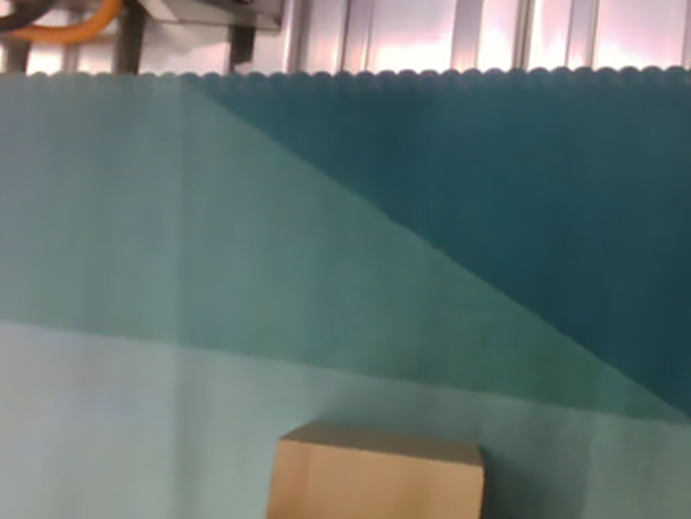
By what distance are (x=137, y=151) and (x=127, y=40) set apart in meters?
0.041

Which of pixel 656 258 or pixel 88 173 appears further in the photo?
pixel 88 173

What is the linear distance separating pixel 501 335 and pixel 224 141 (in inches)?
4.70

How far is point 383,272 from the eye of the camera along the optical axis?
311mm

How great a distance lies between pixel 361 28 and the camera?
0.321 metres

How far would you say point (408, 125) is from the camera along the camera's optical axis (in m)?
0.315

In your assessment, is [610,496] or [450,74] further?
[450,74]

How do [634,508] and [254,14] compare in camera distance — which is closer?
[634,508]

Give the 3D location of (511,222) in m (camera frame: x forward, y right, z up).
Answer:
(0.308, 0.058, 0.013)

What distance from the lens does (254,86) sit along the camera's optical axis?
1.060ft

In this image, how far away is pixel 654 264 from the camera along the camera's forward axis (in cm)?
30.2

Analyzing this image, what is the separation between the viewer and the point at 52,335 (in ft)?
1.055

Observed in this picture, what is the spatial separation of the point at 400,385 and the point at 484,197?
72 mm

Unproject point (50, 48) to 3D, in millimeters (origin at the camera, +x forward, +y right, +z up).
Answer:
(333, -106, 76)

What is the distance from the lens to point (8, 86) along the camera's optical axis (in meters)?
0.332

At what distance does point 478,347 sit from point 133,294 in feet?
0.401

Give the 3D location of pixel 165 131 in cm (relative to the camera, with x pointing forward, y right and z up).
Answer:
(32.5, -6.4, 4.5)

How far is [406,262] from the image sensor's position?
12.23 inches

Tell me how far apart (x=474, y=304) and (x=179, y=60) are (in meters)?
0.137

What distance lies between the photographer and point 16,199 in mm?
328

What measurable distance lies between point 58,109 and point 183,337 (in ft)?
0.307
